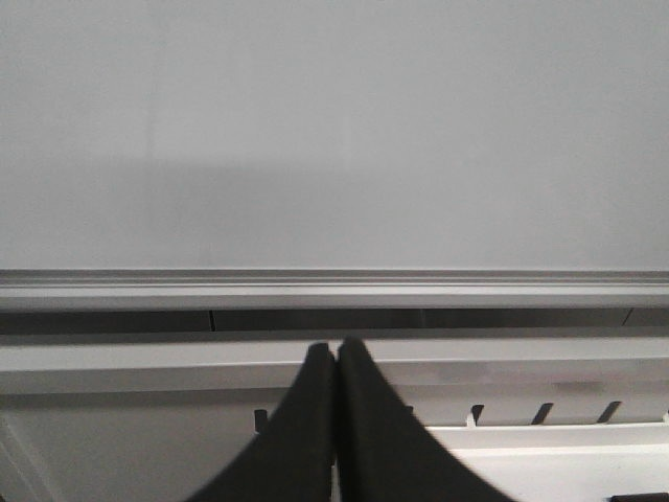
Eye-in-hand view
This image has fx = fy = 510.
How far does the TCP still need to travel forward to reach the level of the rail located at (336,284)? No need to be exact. 10 cm
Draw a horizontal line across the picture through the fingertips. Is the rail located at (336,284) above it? yes
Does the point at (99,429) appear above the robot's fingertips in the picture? no
